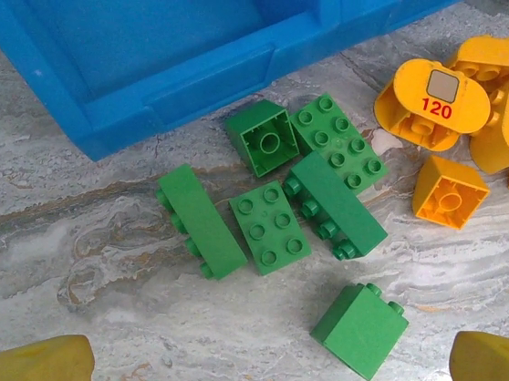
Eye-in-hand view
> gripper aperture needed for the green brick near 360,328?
~4.1 centimetres
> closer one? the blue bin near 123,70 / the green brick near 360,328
the green brick
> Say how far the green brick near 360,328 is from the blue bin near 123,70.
~21.5 centimetres
